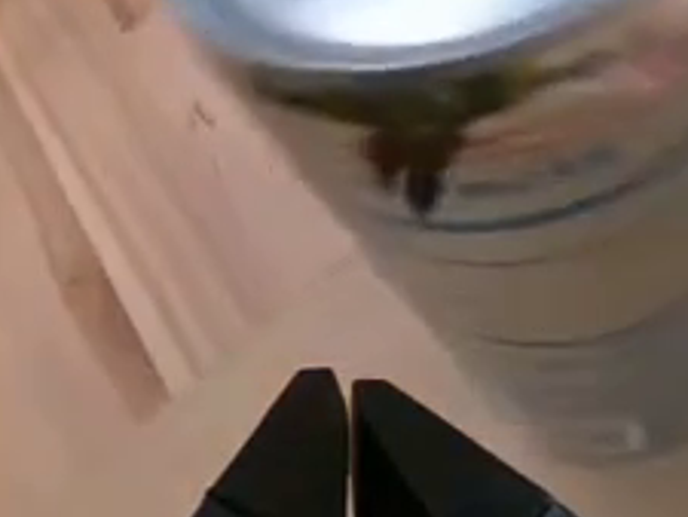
Of the point at (273, 454) and the point at (96, 399), the camera is farther from the point at (96, 399).
The camera sees the point at (301, 227) at a depth of 10.9 in.
The estimated depth of the point at (99, 365) from the camera is 11.1 in.
Seen from the camera, the point at (389, 209) lies at a depth of 3.7 in.
The point at (301, 227) and the point at (96, 359) are 2.8 in apart.
The point at (16, 328) sits 11.7 in from the camera.
The range from the camera to the point at (96, 359) is 11.1 in.
